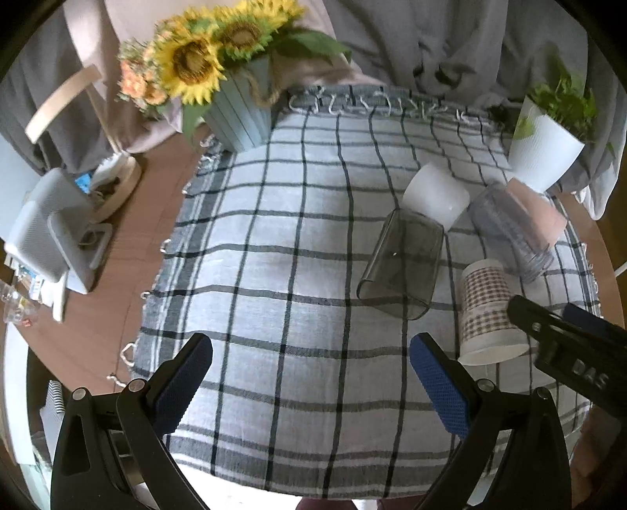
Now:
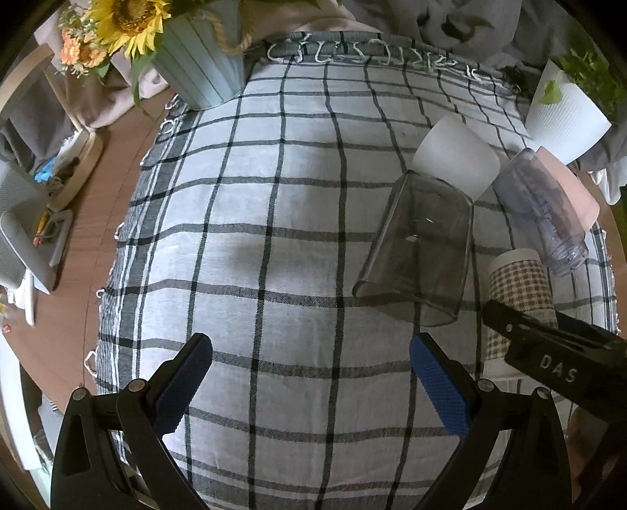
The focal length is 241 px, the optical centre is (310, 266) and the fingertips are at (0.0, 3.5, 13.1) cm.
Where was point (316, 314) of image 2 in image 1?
[330, 311]
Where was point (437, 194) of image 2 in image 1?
[420, 224]
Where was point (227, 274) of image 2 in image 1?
[263, 281]
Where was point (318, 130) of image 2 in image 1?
[331, 176]
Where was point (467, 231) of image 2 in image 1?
[439, 252]
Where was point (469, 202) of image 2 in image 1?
[441, 230]
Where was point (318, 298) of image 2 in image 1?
[332, 300]
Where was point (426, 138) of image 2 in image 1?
[412, 181]
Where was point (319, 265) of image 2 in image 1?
[333, 276]
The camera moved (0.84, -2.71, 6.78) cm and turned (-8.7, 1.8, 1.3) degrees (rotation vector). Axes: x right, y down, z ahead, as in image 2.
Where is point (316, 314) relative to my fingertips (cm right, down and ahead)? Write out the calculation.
In image 1: (330, 311)
Lens distortion: small
Without the rotation = (330, 311) rotated by (8.7, -1.8, -1.3) degrees = (323, 273)
Disparity in y = 273 − 314 = -41 px
Pixels from centre = 273 − 266 = 7 px
Depth = (focal length × move down − pixels from centre × move ahead) / disparity = (241 × (-2.71) − 7 × 6.78) / (-41) = (-653.11 − 47.46) / (-41) = -700.57 / (-41) = 17.1 cm
Right of the camera = (x − centre x) × depth / focal length = (316 − 310) × 17.1 / 241 = 0.4 cm
Down from the camera = (y − centre y) × depth / focal length = (314 − 266) × 17.1 / 241 = 3.4 cm
From the fingertips = (right, down, depth) − fingertips = (0.4, 3.4, 17.1) − (0.0, 3.5, 13.1) = (0.4, -0.1, 4.0) cm
Between the fingers? no
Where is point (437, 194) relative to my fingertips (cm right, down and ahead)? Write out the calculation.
In image 1: (420, 224)
Lens distortion: too large to triangulate
Estimated depth ≈ 14.0 cm
Right of the camera ≈ 8.5 cm
Down from the camera ≈ -4.8 cm
From the fingertips = (right, down, depth) − fingertips = (8.5, -4.8, 14.0) − (0.0, 3.5, 13.1) = (8.5, -8.3, 0.9) cm
Between the fingers? no
